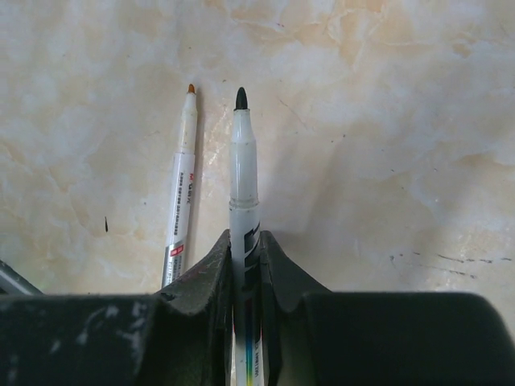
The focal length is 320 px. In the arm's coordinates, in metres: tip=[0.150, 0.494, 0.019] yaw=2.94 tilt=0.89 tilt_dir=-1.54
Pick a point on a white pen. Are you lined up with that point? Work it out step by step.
White pen: at (183, 176)
Where the gripper would land if it went straight down: (252, 236)
Offset right in the picture ≈ -0.031 m
Offset up in the picture ≈ 0.028 m
Picture right, in the arm's axes = (cos(yaw), sin(yaw)) = (cos(2.94), sin(2.94)) = (-0.980, 0.200)
Picture up, in the arm's axes = (-sin(yaw), cos(yaw)) = (-0.200, -0.980)
Move = offset right × picture right + offset up × picture up = -0.031 × (-0.980, 0.200) + 0.028 × (-0.200, -0.980) = (0.025, -0.034) m
New position = tip + move = (0.150, 0.494) + (0.025, -0.034) = (0.175, 0.460) m
Distance to move = √(0.025² + (-0.034)²) = 0.042 m
Lined up (within 0.02 m)? 0.042 ≥ 0.02, so no
